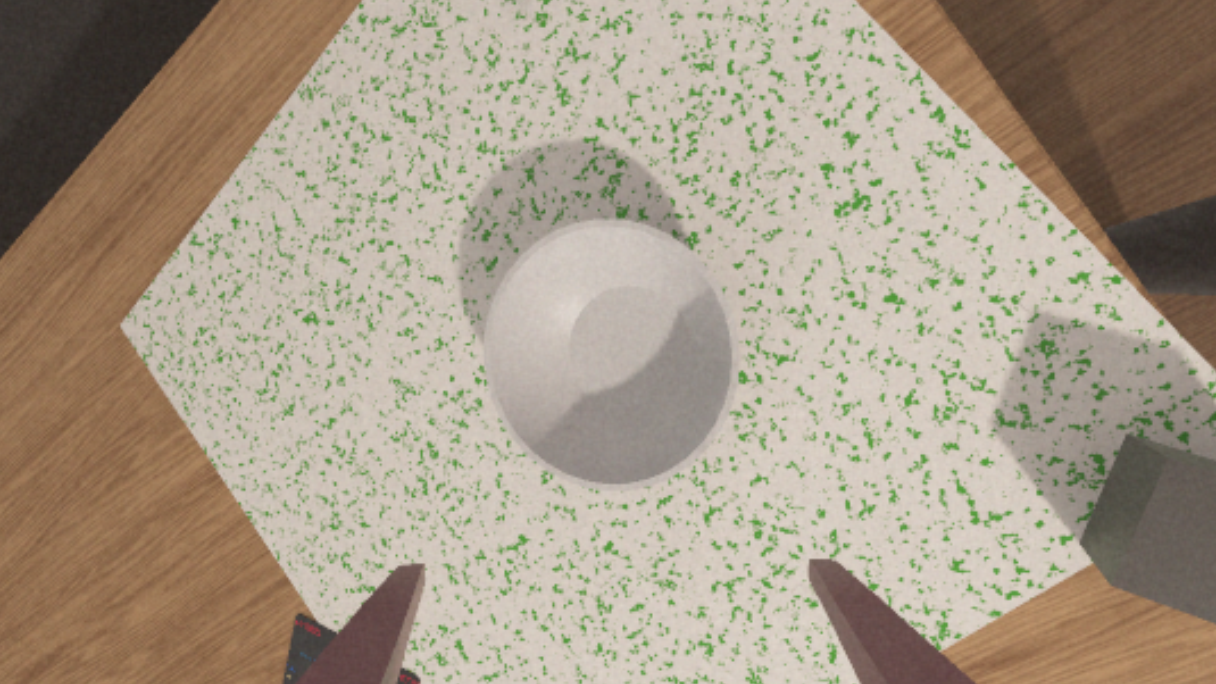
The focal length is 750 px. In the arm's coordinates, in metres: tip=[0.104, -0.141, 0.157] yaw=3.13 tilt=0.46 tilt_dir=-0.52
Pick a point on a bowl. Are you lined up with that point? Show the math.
Bowl: at (612, 355)
Spot straight below the gripper: (760, 425)
Gap right in the image ~ -0.065 m
Gap up in the image ~ 0.027 m
Image right, in the arm's axes = (cos(yaw), sin(yaw)) = (cos(3.13), sin(3.13)) = (-1.000, 0.012)
Image up, in the arm's axes = (-sin(yaw), cos(yaw)) = (-0.012, -1.000)
Move = gap right * image right + gap up * image up = -0.065 * (-1.000, 0.012) + 0.027 * (-0.012, -1.000) = (0.065, -0.028) m
Goal = tip + move = (0.104, -0.141) + (0.065, -0.028) = (0.169, -0.169) m
Distance to move = sqrt(0.065**2 + (-0.028)**2) = 0.071 m
Lined up (within 0.02 m)? 0.071 >= 0.02, so no
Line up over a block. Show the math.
Block: at (1203, 537)
Spot straight below the gripper: (760, 425)
Gap right in the image ~ 0.141 m
Gap up in the image ~ -0.018 m
Image right, in the arm's axes = (cos(yaw), sin(yaw)) = (cos(3.13), sin(3.13)) = (-1.000, 0.012)
Image up, in the arm's axes = (-sin(yaw), cos(yaw)) = (-0.012, -1.000)
Move = gap right * image right + gap up * image up = 0.141 * (-1.000, 0.012) + (-0.018) * (-0.012, -1.000) = (-0.141, 0.020) m
Goal = tip + move = (0.104, -0.141) + (-0.141, 0.020) = (-0.037, -0.121) m
Distance to move = sqrt((-0.141)**2 + 0.020**2) = 0.142 m
Lined up already (within 0.02 m)? 0.142 >= 0.02, so no
